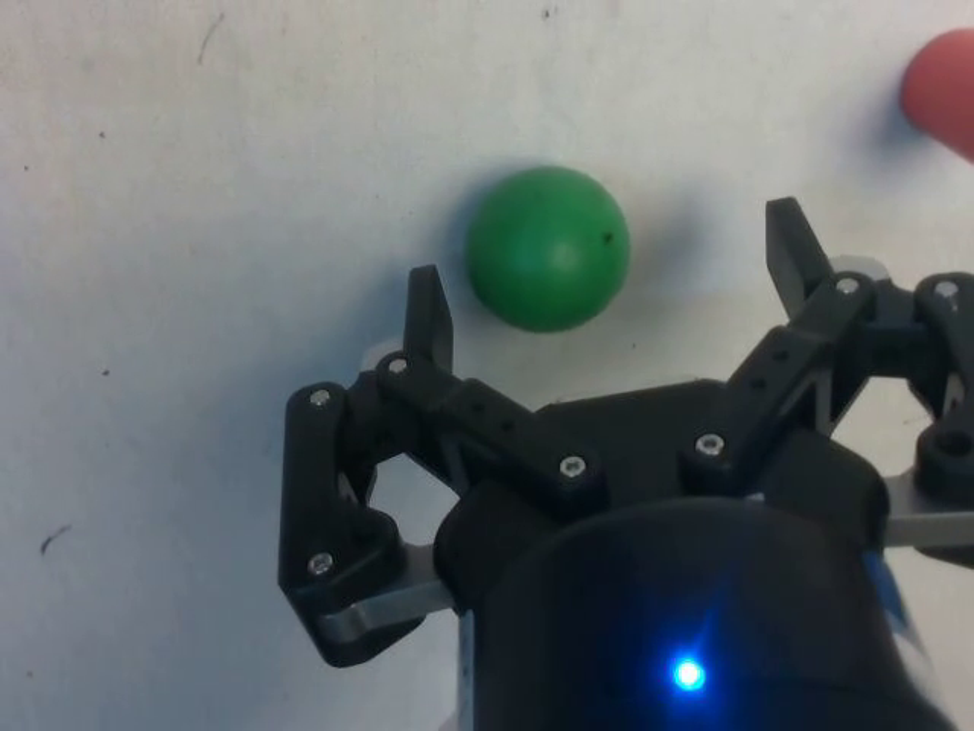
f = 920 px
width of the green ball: 0.042 metres
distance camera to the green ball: 0.228 metres
